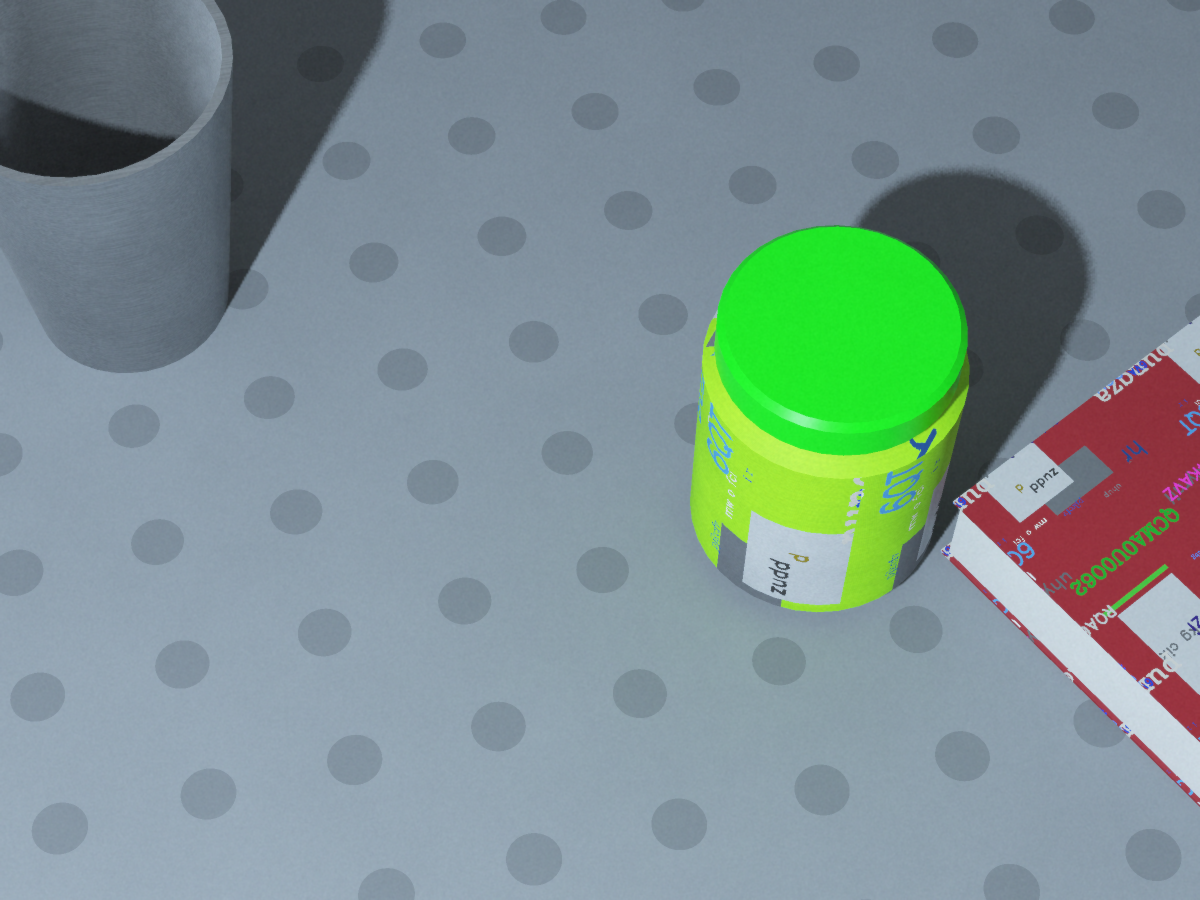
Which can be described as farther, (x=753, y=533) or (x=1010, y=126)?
(x=1010, y=126)

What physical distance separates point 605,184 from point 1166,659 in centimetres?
24.3

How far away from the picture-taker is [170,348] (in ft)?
2.606

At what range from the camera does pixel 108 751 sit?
2.411ft

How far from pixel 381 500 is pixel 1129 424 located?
22.1 centimetres

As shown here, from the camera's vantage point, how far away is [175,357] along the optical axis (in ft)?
2.627

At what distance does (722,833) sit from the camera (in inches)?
28.53

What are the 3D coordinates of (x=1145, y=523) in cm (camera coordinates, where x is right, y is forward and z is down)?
(15.5, 74.4, 2.1)

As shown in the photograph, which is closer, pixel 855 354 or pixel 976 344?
pixel 855 354

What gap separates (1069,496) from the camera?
0.749 m

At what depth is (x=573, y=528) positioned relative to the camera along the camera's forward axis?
2.542ft

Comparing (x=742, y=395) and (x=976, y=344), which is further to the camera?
(x=976, y=344)

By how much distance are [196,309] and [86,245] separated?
63 mm

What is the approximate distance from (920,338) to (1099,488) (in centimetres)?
9.4

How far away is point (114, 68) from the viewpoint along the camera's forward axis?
2.548 ft

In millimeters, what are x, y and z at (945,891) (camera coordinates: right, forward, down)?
(95, 717, 121)

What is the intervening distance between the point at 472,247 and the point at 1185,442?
230 millimetres

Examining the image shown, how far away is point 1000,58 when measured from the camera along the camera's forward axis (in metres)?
0.871

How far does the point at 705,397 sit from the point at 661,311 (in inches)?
4.38

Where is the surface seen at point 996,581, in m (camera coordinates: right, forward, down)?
(0.115, 0.757, 0.038)

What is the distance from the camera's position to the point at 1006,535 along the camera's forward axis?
2.433ft
